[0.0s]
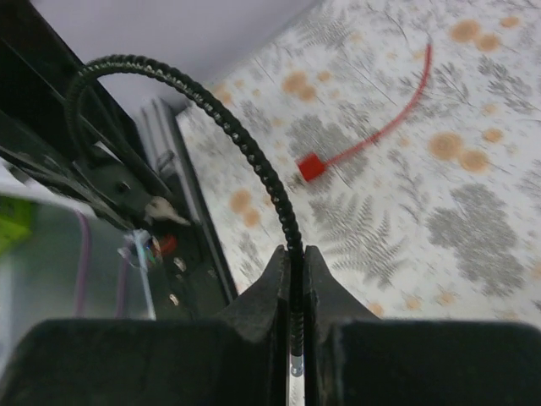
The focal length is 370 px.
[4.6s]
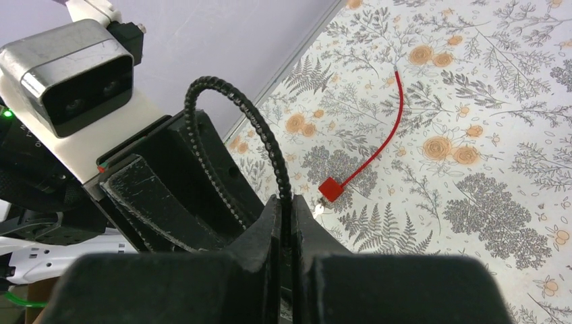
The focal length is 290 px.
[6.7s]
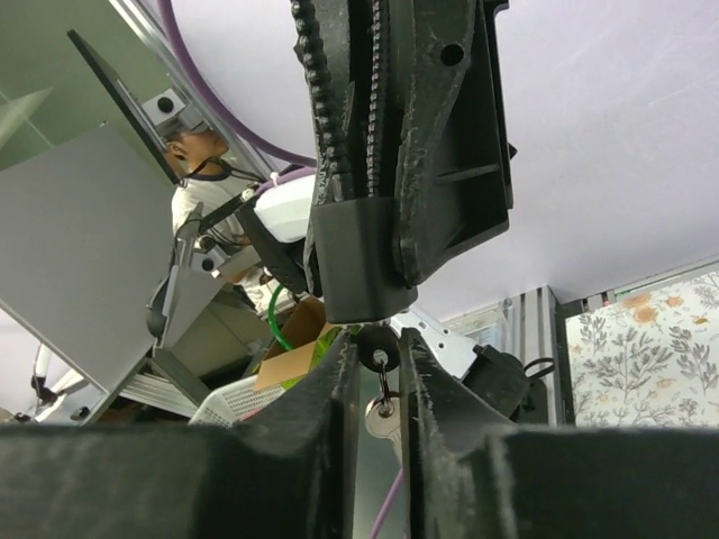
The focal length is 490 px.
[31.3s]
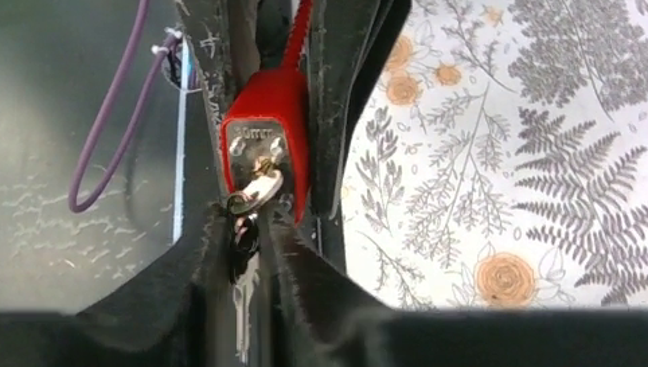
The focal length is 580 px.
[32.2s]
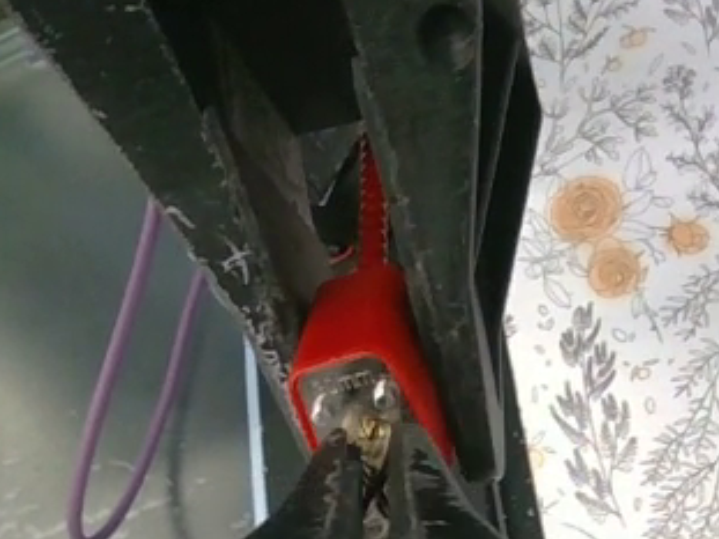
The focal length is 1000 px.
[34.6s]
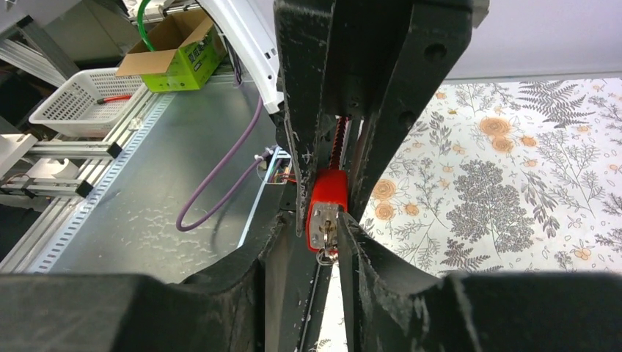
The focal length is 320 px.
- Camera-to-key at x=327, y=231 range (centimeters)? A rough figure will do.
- About 15 centimeters
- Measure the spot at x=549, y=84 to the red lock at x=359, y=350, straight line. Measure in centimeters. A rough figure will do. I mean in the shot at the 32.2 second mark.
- About 45 centimeters
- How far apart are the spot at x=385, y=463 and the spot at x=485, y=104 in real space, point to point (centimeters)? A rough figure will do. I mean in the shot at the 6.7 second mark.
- About 63 centimeters
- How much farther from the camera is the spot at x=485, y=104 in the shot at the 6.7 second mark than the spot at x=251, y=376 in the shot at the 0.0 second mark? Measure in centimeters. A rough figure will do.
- 13 centimeters
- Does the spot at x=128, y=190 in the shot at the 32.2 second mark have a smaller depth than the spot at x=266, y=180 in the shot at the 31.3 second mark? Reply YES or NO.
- NO
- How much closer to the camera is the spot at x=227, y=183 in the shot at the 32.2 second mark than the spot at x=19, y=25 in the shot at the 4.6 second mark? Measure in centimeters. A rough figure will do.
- 30 centimeters
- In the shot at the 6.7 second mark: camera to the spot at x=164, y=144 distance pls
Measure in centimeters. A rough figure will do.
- About 73 centimeters
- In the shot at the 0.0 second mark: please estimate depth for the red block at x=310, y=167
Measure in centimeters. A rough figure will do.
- About 51 centimeters
